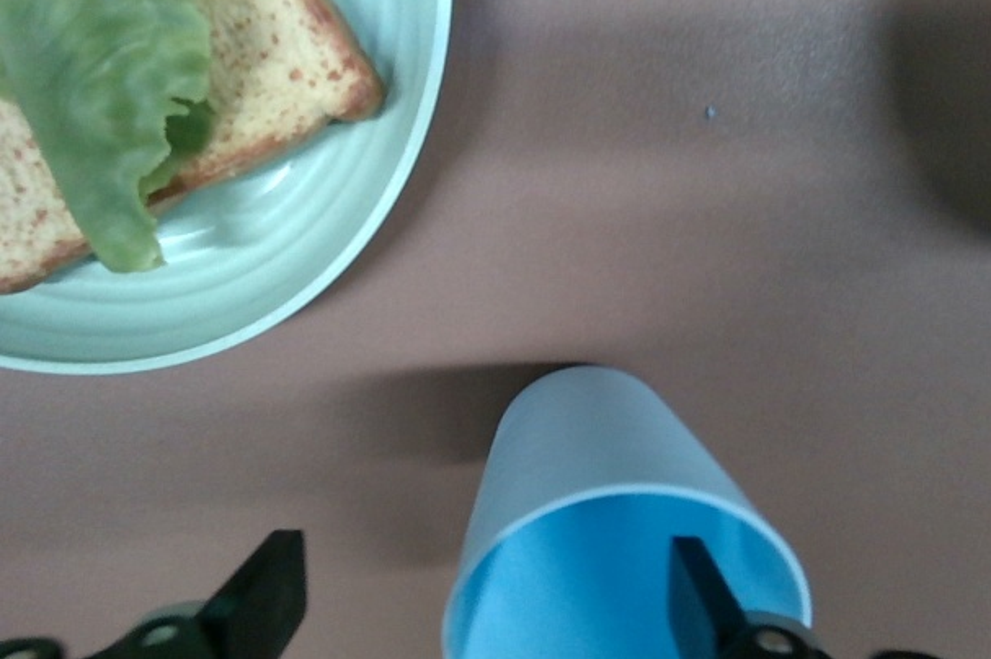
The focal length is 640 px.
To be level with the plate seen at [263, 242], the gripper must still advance 2.0 cm.
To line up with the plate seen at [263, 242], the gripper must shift left.
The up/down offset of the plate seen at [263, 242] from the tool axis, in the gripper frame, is 8.6 cm up.
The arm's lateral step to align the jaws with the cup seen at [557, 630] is 1.8 cm to the right.
